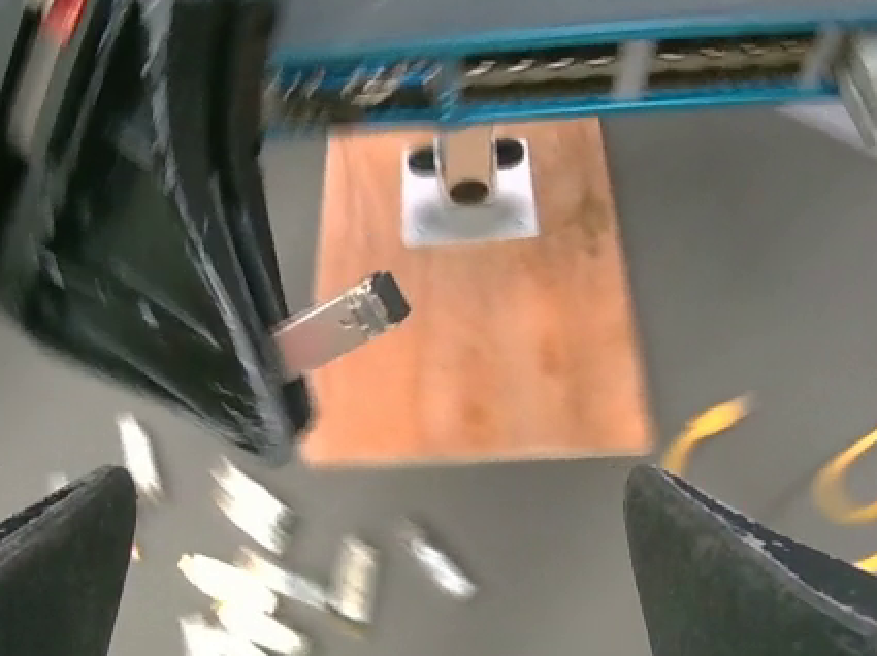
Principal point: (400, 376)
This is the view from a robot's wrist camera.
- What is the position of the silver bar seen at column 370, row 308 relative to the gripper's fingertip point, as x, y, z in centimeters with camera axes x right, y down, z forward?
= (-0.4, -3.7, 5.4)
